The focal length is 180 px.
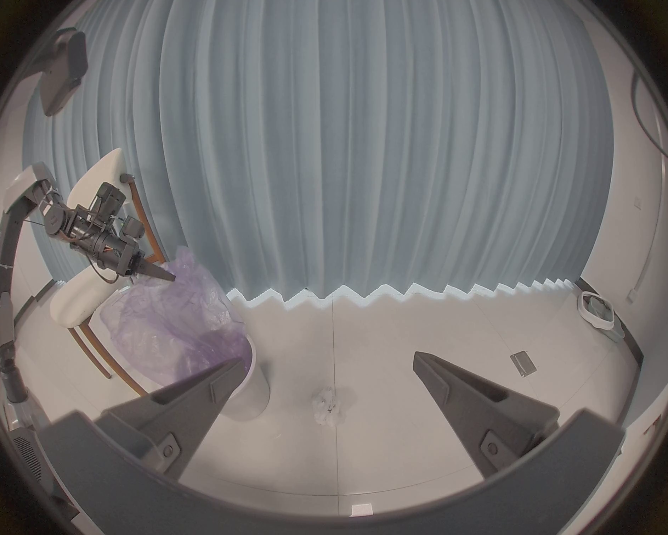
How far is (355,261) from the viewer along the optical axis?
2.675ft

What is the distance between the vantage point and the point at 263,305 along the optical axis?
0.862 m

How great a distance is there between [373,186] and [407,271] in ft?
1.370

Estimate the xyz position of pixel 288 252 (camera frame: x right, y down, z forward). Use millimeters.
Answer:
(-190, -62, 758)

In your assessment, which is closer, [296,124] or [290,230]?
[296,124]

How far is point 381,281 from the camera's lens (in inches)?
34.95

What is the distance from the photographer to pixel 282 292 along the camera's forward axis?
821mm

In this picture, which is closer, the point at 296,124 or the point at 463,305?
the point at 296,124

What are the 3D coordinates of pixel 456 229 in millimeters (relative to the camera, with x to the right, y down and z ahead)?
(532, -165, 701)

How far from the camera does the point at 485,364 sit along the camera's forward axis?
0.537 m

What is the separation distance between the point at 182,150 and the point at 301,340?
90.0 centimetres

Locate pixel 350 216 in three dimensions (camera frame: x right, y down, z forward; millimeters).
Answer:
(70, -210, 740)

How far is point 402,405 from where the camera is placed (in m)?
0.472

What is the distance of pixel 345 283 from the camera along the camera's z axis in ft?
2.988

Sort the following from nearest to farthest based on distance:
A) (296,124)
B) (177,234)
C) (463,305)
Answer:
1. (296,124)
2. (177,234)
3. (463,305)

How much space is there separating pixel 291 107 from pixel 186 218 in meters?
0.590

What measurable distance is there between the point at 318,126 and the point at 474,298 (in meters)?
1.076

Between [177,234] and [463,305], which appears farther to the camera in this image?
[463,305]

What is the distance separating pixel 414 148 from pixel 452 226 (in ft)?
1.172

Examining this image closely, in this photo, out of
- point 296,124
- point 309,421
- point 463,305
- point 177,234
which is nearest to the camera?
point 309,421

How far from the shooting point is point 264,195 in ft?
2.073

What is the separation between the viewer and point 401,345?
662mm

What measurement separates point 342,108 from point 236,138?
399mm
